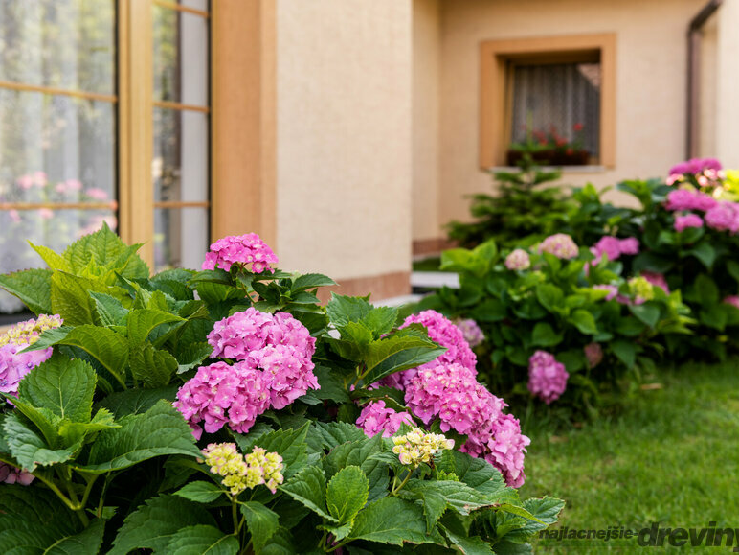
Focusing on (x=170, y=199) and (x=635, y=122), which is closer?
(x=170, y=199)

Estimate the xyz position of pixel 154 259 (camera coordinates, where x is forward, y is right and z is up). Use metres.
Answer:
(3.67, -0.97, 0.08)

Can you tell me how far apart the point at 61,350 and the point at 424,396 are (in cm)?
51

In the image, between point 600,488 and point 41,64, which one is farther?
point 41,64

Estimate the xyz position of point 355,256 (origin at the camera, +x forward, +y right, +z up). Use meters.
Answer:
(4.45, -0.08, 0.12)

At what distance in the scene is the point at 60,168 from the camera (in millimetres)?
3394

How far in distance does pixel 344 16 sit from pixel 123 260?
319 centimetres

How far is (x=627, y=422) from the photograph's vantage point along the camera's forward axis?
3180 millimetres

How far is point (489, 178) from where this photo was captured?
29.6ft

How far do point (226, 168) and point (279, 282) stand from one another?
2.61 metres

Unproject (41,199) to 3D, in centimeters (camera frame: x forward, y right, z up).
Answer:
(335, -134, 32)

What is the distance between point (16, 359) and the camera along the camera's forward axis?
1044 mm

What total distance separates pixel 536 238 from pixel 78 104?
2220 millimetres

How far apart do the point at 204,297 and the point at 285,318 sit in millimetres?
184

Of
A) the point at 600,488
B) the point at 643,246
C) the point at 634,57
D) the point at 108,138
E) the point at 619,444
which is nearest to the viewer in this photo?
the point at 600,488

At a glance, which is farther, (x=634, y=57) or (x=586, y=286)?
(x=634, y=57)

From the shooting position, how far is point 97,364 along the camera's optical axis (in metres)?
1.10

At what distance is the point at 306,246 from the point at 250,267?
278 cm

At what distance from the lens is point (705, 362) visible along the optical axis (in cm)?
449

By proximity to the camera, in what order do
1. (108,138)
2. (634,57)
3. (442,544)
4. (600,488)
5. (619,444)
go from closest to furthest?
1. (442,544)
2. (600,488)
3. (619,444)
4. (108,138)
5. (634,57)

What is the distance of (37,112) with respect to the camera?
3301 millimetres

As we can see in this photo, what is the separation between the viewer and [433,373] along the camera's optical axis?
1219 millimetres

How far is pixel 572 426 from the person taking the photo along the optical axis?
10.2 ft
